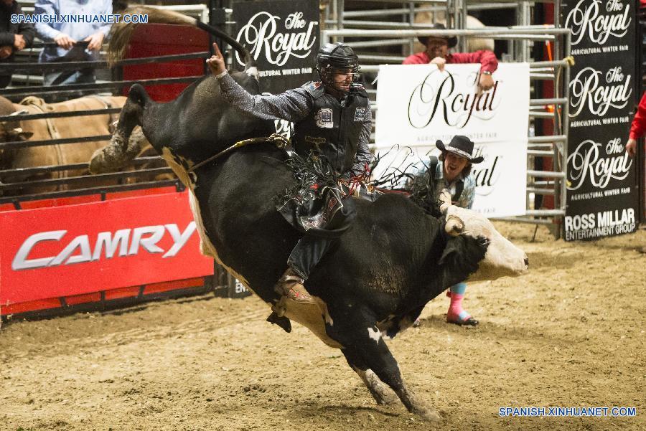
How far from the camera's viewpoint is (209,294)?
1434 cm

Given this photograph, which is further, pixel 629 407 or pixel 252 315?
pixel 252 315

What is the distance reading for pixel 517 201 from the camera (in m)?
16.1

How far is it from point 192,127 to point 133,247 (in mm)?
4582

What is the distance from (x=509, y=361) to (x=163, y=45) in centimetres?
451

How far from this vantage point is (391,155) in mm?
14422

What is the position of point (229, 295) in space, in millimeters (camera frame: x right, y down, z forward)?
(-796, 684, 14187)

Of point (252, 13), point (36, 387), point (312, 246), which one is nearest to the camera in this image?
point (312, 246)

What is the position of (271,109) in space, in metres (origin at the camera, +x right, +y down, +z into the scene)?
(-0.26, -0.53, 8.30)

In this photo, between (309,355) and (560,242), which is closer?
(309,355)

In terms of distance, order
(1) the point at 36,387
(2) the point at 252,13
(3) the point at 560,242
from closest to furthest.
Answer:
(1) the point at 36,387
(2) the point at 252,13
(3) the point at 560,242

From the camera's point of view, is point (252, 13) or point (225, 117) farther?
point (252, 13)

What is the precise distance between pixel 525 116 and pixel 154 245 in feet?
14.0

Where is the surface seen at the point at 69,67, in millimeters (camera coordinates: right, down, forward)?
(-1925, -1130, 12695)

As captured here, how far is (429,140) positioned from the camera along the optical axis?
48.3ft

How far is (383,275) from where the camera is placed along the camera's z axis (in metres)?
8.37

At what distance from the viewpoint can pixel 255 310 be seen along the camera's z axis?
1353 cm

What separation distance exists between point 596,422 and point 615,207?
9.91 metres

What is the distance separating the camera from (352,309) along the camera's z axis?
8289 mm

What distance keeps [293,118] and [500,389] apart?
2.21 m

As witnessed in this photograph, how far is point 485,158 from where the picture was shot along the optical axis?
15.6 meters

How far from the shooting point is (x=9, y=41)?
12430 mm

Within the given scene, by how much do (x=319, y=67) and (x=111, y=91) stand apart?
5.19 metres
